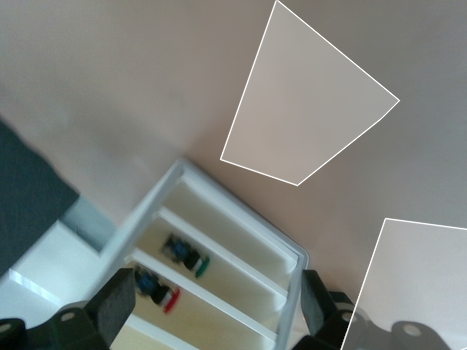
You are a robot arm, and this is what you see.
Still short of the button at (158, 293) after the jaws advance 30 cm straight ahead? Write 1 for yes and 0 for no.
0

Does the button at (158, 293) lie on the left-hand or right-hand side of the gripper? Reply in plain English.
Left, that's it.

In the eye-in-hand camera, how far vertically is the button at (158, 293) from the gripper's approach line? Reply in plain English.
Should be 12.4 cm down.

